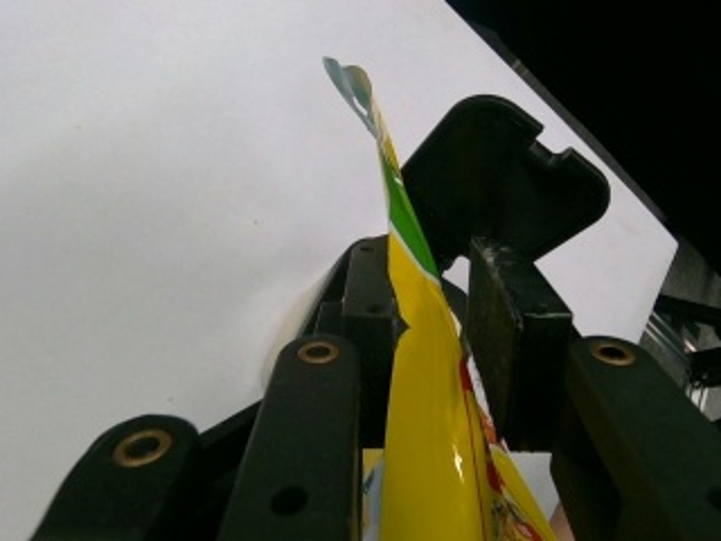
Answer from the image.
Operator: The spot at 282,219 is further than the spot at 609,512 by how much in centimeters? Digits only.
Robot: 23.8
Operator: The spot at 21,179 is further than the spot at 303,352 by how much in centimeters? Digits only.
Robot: 17.9
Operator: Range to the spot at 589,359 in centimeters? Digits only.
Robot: 7.1
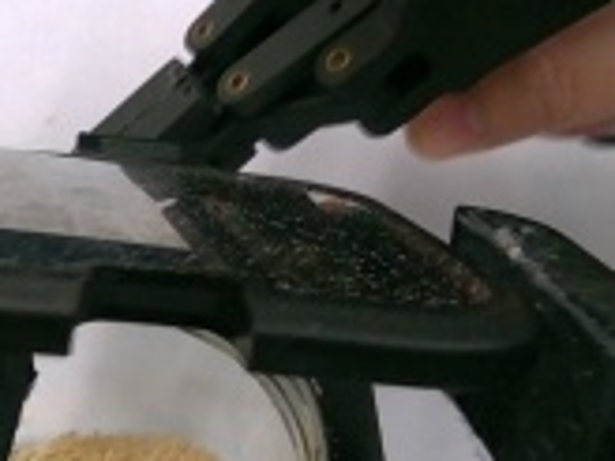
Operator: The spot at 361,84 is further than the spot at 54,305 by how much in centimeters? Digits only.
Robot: 8.6
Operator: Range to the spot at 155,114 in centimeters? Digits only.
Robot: 17.3
